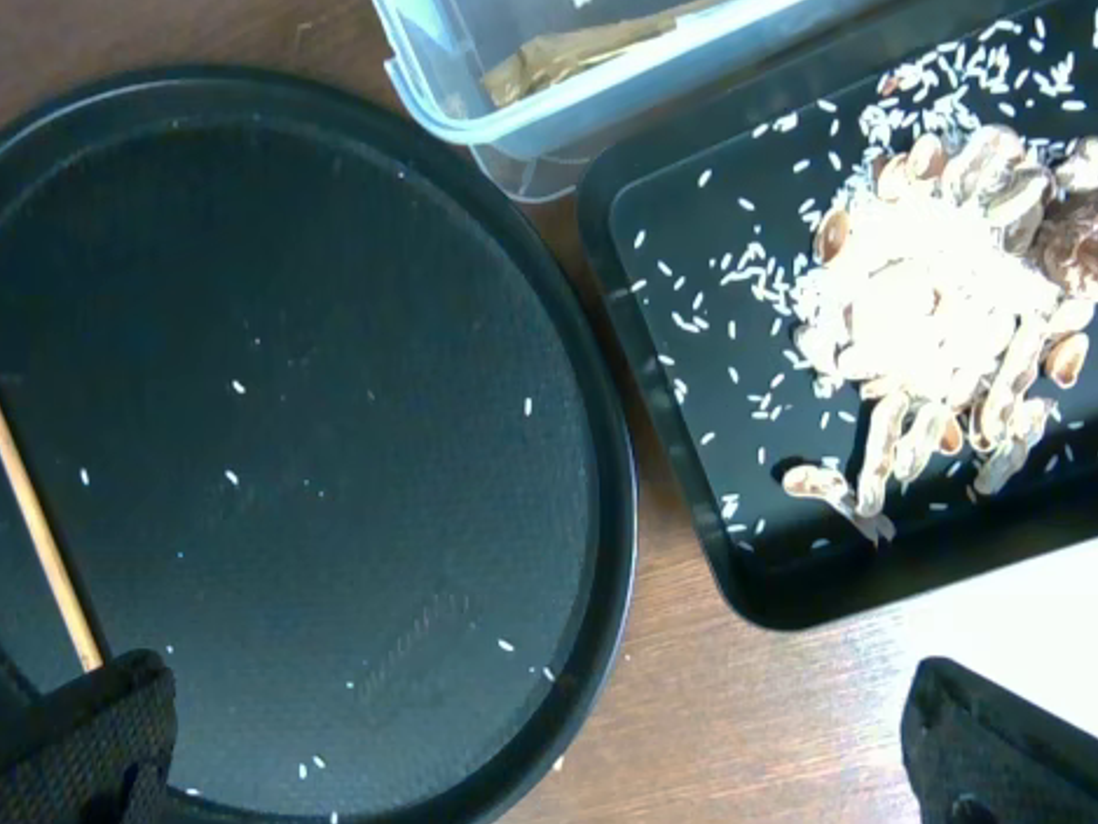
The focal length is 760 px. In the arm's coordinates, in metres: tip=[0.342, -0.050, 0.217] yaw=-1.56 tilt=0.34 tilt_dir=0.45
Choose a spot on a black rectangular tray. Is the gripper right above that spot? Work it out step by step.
Black rectangular tray: pixel (813, 572)
Going straight down, the gripper lands at: (616, 437)
Gap right in the image ≈ 0.079 m
Gap up in the image ≈ -0.053 m
Image right, in the arm's axes = (cos(yaw), sin(yaw)) = (cos(-1.56), sin(-1.56)) = (0.011, -1.000)
Image up, in the arm's axes = (-sin(yaw), cos(yaw)) = (1.000, 0.011)
Move = gap right × image right + gap up × image up = 0.079 × (0.011, -1.000) + (-0.053) × (1.000, 0.011) = (-0.052, -0.080) m
Goal = tip + move = (0.342, -0.050) + (-0.052, -0.080) = (0.290, -0.130) m
Length of the move = √((-0.052)² + (-0.080)²) = 0.095 m
Lined up (within 0.02 m)? 0.095 ≥ 0.02, so no
